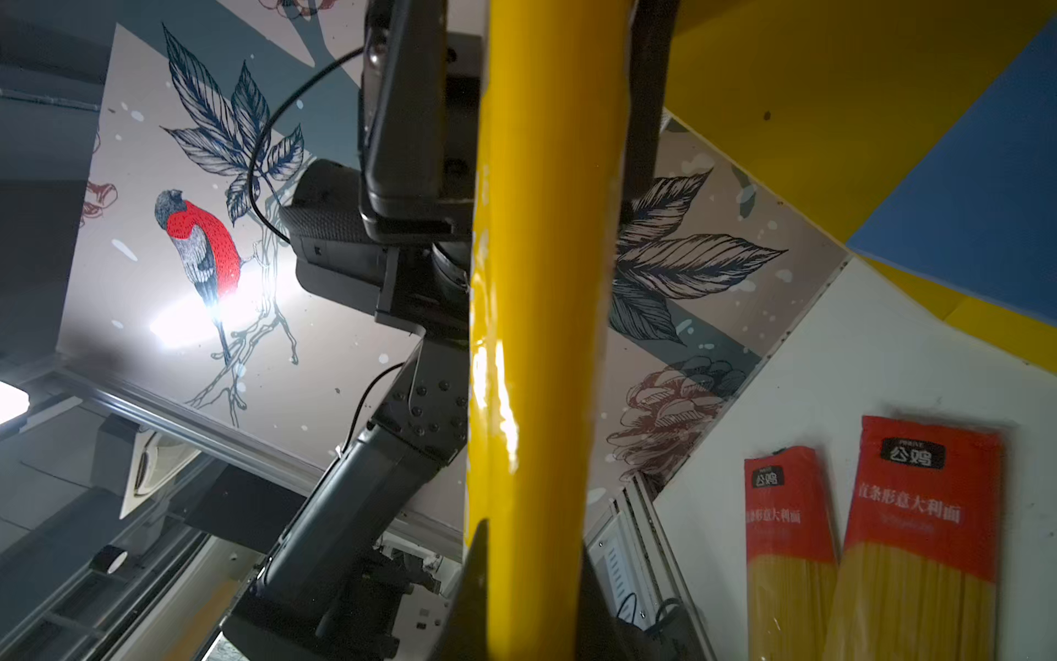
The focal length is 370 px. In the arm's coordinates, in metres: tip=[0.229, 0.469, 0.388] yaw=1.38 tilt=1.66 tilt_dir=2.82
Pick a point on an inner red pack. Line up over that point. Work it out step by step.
Inner red pack: at (926, 497)
Where the gripper would land: below the picture
Offset right in the picture ≈ 0.070 m
Offset up in the picture ≈ 0.162 m
Picture right, in the arm's axes = (cos(yaw), sin(yaw)) = (cos(1.38), sin(1.38)) = (0.190, 0.982)
Picture up, in the arm's axes = (-sin(yaw), cos(yaw)) = (-0.982, 0.190)
Move = offset right * picture right + offset up * picture up = 0.070 * (0.190, 0.982) + 0.162 * (-0.982, 0.190) = (-0.146, 0.100) m
New position = tip + move = (0.229, 0.469) + (-0.146, 0.100) = (0.083, 0.569) m
Distance to move = sqrt((-0.146)^2 + 0.100^2) = 0.177 m
Already lined up (within 0.02 m)? 0.177 >= 0.02, so no
